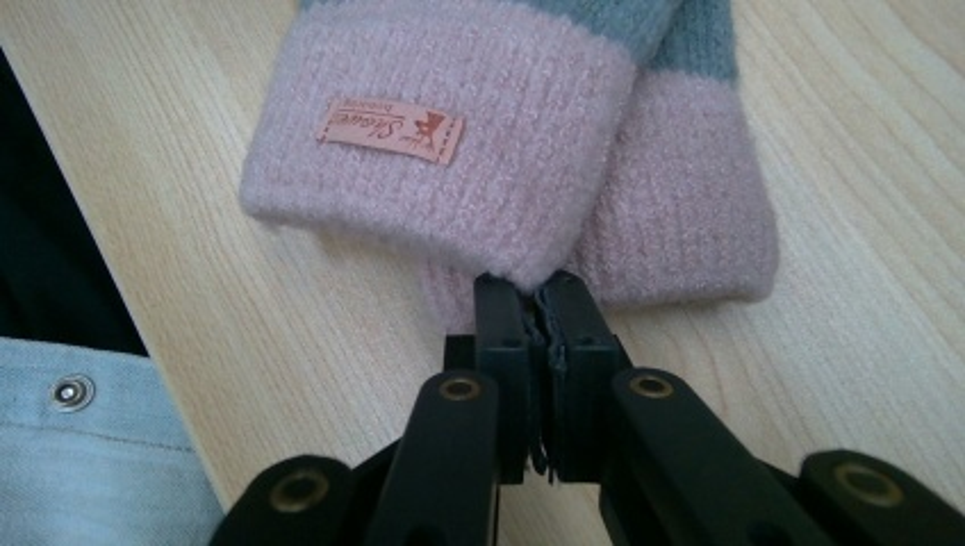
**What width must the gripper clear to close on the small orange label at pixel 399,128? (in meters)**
0.010 m

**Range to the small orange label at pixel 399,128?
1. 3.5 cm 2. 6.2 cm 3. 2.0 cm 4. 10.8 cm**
4.

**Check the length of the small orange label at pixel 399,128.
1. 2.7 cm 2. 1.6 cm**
1.

